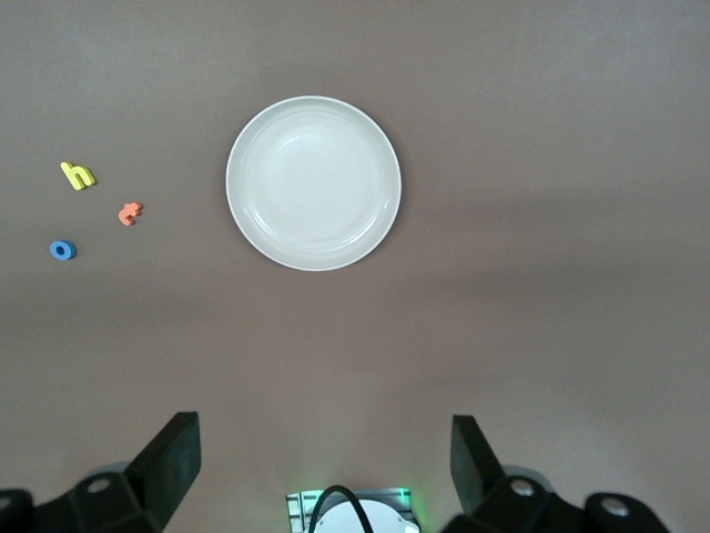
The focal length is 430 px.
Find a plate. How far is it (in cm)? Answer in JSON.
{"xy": [314, 178], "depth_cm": 50.3}
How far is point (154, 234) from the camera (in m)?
0.528
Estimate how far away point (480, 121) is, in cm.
48.8
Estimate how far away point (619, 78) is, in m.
0.475
